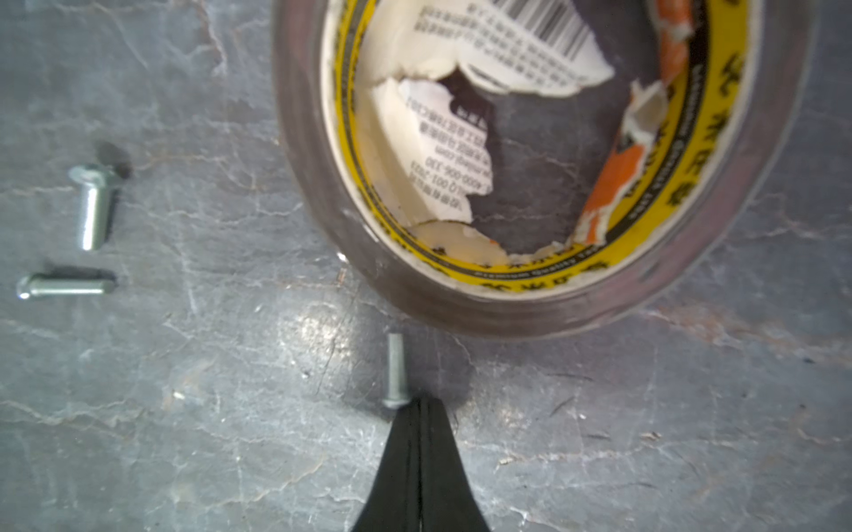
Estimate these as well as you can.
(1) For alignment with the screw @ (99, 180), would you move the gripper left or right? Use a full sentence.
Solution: Horizontally, the screw @ (99, 180) is offset from the gripper to the left.
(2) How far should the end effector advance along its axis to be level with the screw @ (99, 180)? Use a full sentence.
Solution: For the fingertips to be even with the screw @ (99, 180), the arm must advance 0.6 in.
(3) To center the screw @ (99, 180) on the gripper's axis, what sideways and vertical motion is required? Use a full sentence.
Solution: The in-plane displacement from the gripper axis to the screw @ (99, 180) amounts to 3.4 in to the left and 2.7 in up.
